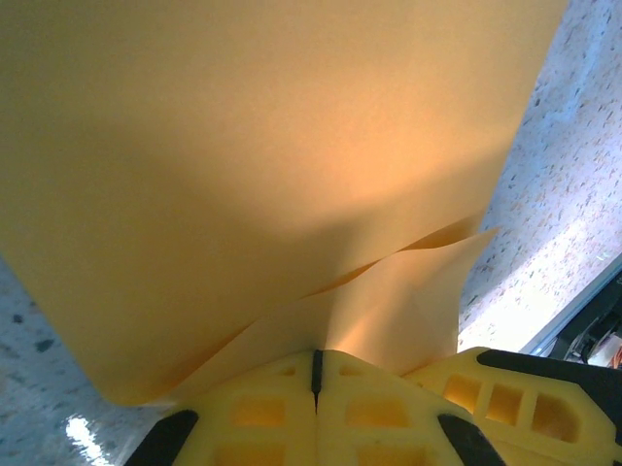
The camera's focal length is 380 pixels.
| lens-to-point <292, 216> distance | 0.067 m |
| closer: point <361, 402> or point <546, 141> | Point <361, 402> |
| distance camera to point <267, 253> | 0.068 m |
